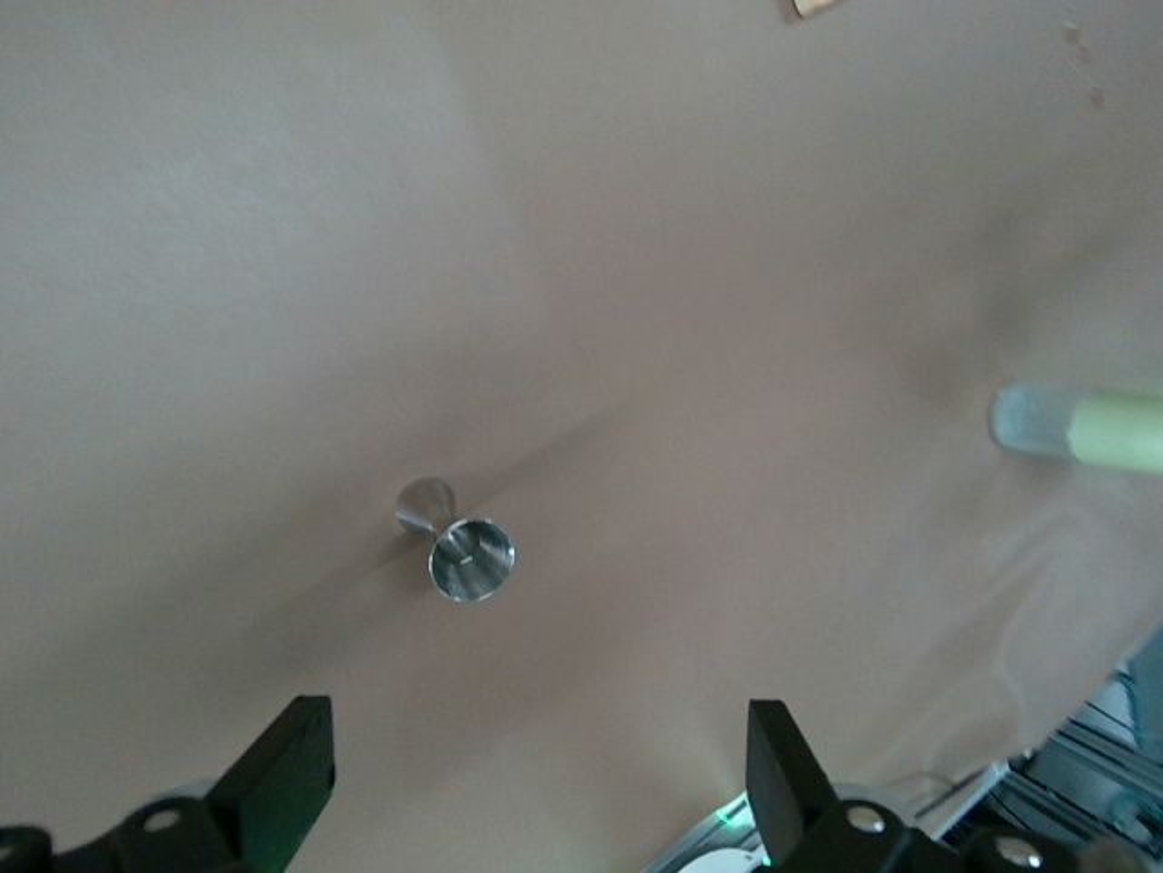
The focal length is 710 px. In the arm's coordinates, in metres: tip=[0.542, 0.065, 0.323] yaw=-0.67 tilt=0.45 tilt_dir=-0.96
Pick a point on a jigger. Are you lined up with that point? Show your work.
Jigger: pixel (475, 553)
Spot straight below the gripper: (358, 445)
Offset right in the picture ≈ 0.048 m
Offset up in the picture ≈ -0.050 m
Picture right, in the arm's axes = (cos(yaw), sin(yaw)) = (cos(-0.67), sin(-0.67)) = (0.784, -0.621)
Picture up, in the arm's axes = (-sin(yaw), cos(yaw)) = (0.621, 0.784)
Move = offset right × picture right + offset up × picture up = 0.048 × (0.784, -0.621) + (-0.050) × (0.621, 0.784) = (0.007, -0.069) m
Goal = tip + move = (0.542, 0.065) + (0.007, -0.069) = (0.549, -0.004) m
Length of the move = √(0.007² + (-0.069)²) = 0.069 m
Lined up (within 0.02 m)? 0.069 ≥ 0.02, so no
